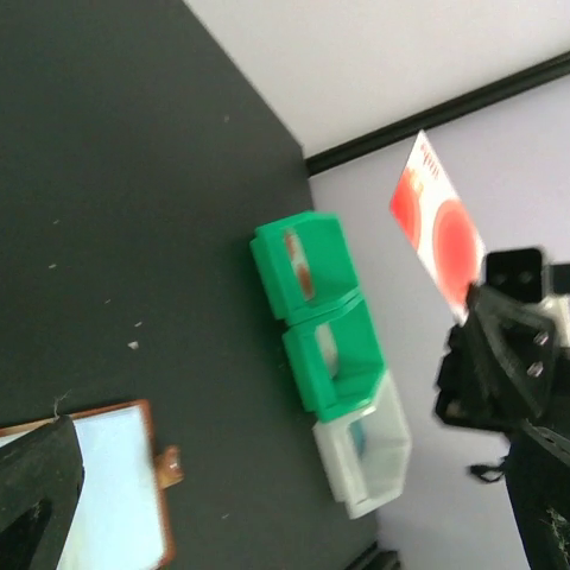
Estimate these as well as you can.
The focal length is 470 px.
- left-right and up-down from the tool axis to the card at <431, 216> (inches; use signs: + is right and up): +2.5, +0.3
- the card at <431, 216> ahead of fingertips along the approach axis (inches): 5.5
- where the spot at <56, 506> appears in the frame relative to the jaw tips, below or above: below
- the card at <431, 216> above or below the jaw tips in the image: above
